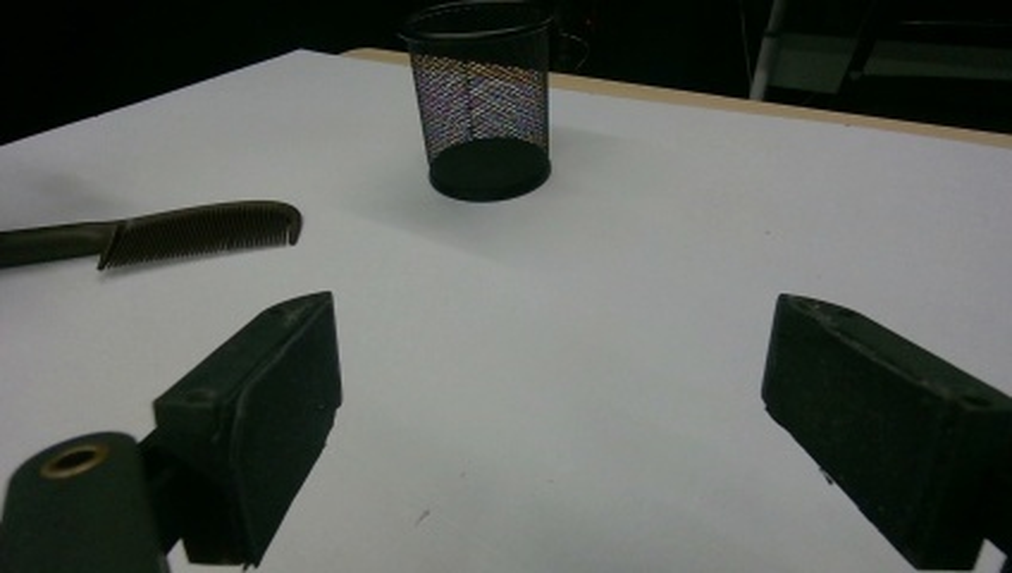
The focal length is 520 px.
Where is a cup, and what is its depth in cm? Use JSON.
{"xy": [476, 41], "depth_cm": 26.3}
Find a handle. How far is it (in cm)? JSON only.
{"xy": [65, 242], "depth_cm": 29.7}
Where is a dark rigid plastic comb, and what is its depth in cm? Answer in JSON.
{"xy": [232, 225], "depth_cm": 31.3}
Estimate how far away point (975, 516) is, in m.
0.062
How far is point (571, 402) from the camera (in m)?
0.203
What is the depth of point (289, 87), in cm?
52.5
